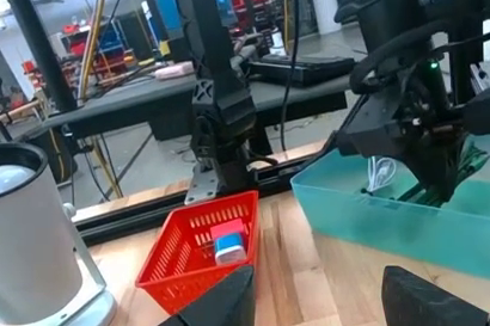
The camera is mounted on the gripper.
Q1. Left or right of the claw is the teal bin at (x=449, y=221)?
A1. right

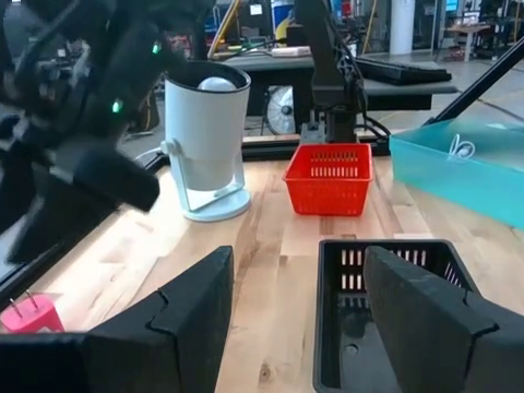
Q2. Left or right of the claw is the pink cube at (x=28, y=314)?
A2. left

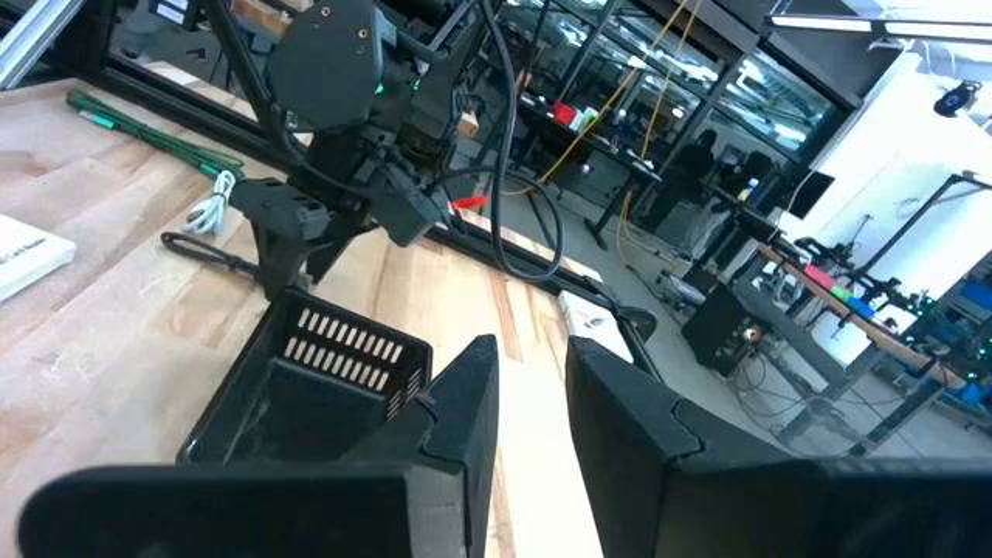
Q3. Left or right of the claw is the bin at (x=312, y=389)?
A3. left

